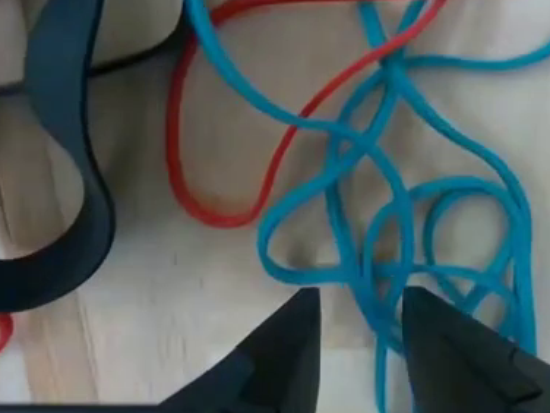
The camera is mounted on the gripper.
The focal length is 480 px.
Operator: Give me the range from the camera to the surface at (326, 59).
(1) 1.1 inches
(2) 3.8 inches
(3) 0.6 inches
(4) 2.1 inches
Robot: (2) 3.8 inches
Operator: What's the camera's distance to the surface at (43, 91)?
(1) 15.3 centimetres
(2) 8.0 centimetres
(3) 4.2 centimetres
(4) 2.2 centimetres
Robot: (2) 8.0 centimetres
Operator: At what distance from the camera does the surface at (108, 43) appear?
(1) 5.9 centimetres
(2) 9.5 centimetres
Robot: (2) 9.5 centimetres
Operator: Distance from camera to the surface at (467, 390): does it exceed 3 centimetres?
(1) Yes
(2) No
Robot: (1) Yes
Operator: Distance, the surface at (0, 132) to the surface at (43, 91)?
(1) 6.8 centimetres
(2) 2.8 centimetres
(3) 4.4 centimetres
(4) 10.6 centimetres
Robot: (2) 2.8 centimetres
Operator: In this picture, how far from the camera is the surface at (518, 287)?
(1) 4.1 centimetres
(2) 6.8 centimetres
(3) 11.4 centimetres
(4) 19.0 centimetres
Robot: (3) 11.4 centimetres
